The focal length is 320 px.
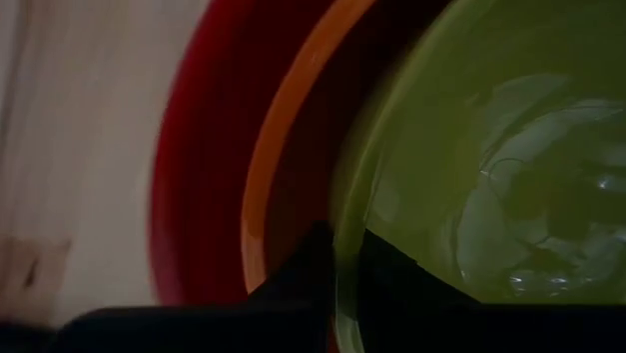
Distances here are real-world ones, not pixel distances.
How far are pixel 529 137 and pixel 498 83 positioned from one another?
2.7 centimetres

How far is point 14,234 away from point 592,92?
0.307 meters

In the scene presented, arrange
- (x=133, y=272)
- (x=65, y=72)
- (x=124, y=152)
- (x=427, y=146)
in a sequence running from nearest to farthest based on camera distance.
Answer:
1. (x=427, y=146)
2. (x=65, y=72)
3. (x=124, y=152)
4. (x=133, y=272)

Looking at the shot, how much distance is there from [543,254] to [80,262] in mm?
262

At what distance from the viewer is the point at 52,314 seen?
0.221 meters

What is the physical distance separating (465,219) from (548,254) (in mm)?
43

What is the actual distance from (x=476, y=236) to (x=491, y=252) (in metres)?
0.010

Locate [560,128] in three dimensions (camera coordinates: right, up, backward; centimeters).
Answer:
(10.1, 2.0, -13.1)

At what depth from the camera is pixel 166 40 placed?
0.540 feet

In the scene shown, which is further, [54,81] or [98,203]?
[98,203]

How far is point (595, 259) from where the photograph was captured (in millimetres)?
140

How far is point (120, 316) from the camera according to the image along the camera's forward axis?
3.4 centimetres

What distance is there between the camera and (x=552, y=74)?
125 millimetres

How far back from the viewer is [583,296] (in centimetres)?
14.2

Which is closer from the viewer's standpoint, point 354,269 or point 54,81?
point 354,269

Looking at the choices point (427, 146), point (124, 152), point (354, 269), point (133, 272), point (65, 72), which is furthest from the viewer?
point (133, 272)

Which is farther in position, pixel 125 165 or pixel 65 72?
pixel 125 165

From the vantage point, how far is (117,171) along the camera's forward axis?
0.616 ft

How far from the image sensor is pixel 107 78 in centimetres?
16.8

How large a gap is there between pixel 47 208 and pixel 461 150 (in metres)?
0.228

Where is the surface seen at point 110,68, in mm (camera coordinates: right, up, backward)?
(-105, 56, -166)

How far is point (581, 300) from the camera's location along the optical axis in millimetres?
143

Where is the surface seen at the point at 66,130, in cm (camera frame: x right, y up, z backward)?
(-13.4, 2.5, -17.5)
